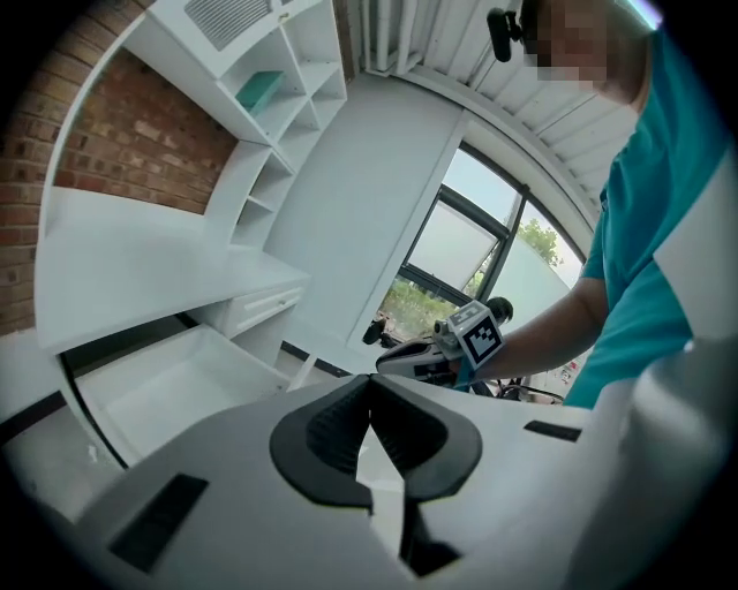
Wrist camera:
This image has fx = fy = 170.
Looking at this photo, is the spot at pixel (432, 315) farther from the camera than the spot at pixel (428, 144)? Answer: Yes.
How far into the scene is the spot at pixel (486, 201), counting from the camera in cm? Answer: 149
I'd like the distance from the camera to the spot at pixel (347, 241). (Unit: cm) Answer: 122
What's the distance from my viewpoint to the spot at pixel (486, 234) in cm? Answer: 158
Distance between the spot at pixel (428, 144) and the spot at pixel (494, 182) please
(Unit: cm) Answer: 94
